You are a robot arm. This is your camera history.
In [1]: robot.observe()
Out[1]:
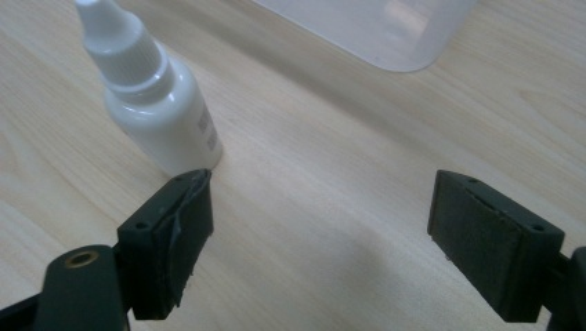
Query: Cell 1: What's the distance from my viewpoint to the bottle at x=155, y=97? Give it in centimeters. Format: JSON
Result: {"estimate_cm": 9.1}
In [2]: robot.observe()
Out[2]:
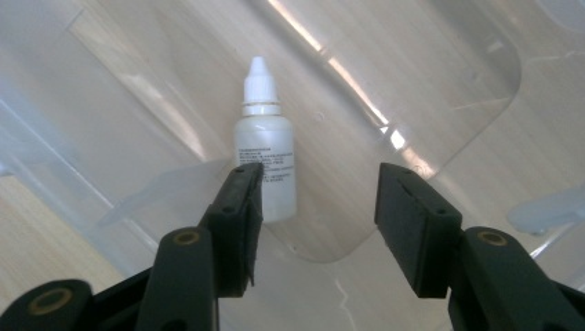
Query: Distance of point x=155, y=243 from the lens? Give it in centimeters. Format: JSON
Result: {"estimate_cm": 18.8}
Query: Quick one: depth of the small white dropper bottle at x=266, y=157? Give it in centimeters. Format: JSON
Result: {"estimate_cm": 14.7}
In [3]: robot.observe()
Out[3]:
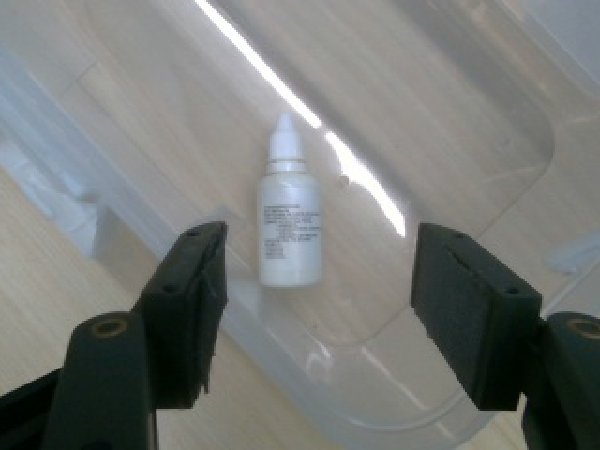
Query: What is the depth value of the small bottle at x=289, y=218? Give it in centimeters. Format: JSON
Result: {"estimate_cm": 18.8}
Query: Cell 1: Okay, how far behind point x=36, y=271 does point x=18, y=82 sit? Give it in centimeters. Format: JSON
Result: {"estimate_cm": 3.4}
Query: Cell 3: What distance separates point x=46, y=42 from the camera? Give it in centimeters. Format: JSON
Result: {"estimate_cm": 21.9}
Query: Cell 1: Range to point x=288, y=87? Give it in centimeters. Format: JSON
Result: {"estimate_cm": 16.1}
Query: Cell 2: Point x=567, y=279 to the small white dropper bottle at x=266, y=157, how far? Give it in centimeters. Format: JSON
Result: {"estimate_cm": 20.1}
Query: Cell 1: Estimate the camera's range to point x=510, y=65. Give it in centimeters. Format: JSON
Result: {"estimate_cm": 17.1}
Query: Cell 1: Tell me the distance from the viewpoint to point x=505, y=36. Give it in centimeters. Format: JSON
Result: {"estimate_cm": 17.9}
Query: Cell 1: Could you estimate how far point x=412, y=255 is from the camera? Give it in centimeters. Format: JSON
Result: {"estimate_cm": 13.0}
